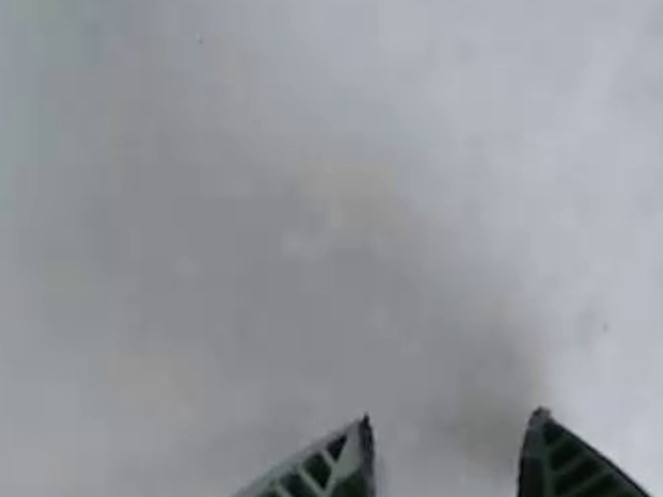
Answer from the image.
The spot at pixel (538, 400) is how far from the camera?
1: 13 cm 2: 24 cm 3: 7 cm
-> 1
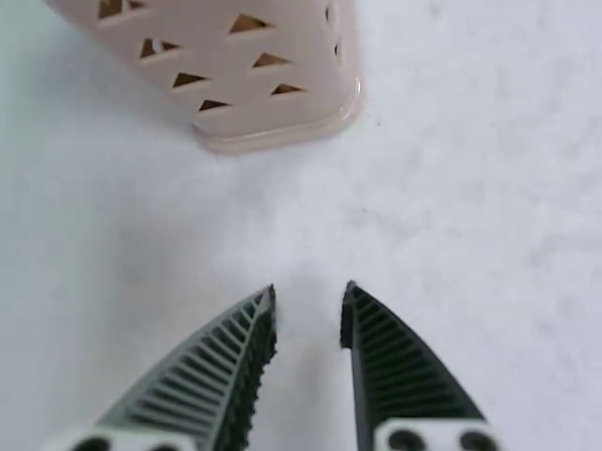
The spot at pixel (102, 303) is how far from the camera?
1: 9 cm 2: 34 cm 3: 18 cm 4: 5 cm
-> 3
